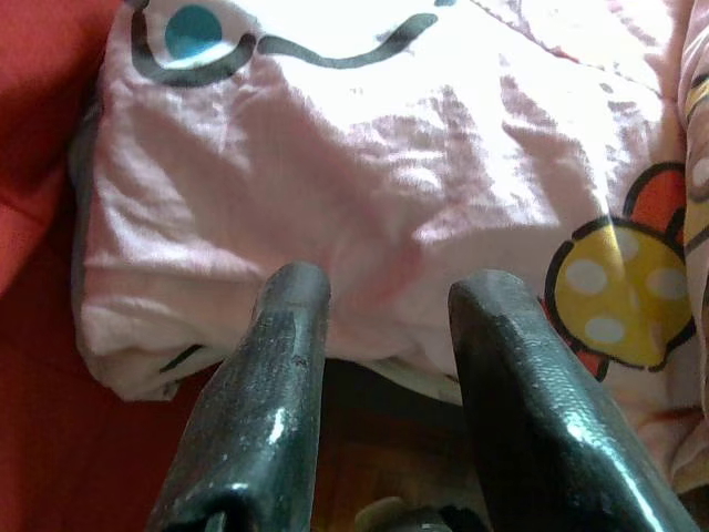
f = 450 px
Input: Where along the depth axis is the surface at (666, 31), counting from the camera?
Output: 19.8 cm
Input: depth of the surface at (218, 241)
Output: 20.3 cm
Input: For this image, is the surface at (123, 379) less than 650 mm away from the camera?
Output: yes
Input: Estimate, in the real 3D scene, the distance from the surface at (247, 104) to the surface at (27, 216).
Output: 13.6 cm
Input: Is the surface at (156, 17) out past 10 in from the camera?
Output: no
